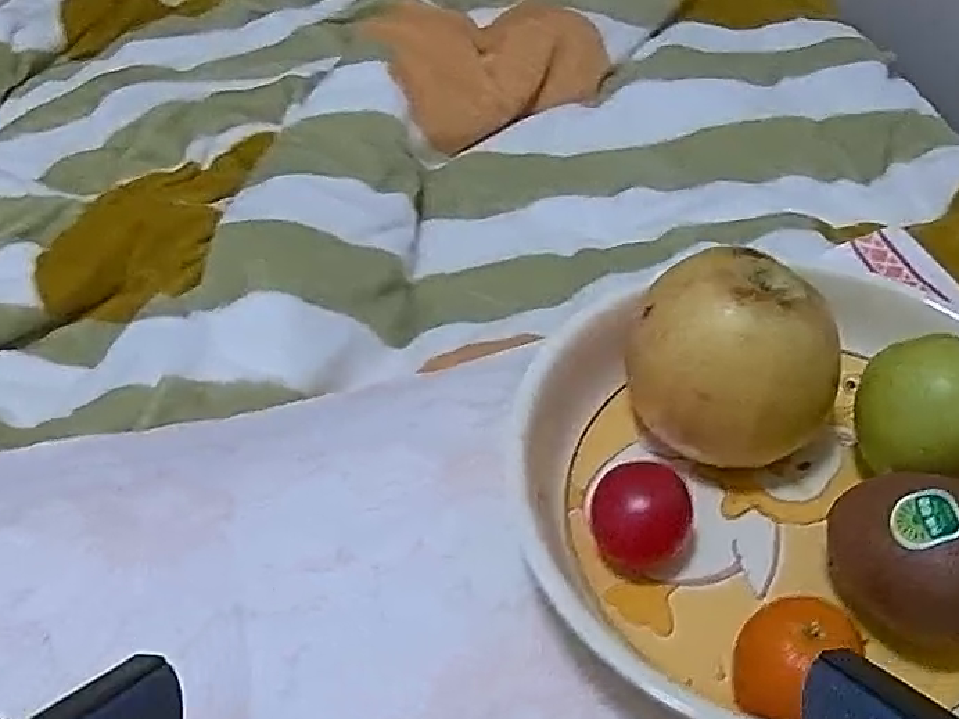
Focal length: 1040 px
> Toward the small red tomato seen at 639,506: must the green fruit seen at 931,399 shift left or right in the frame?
Left
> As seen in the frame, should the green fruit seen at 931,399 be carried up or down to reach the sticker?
Down
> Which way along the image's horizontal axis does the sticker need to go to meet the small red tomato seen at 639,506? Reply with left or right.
Left
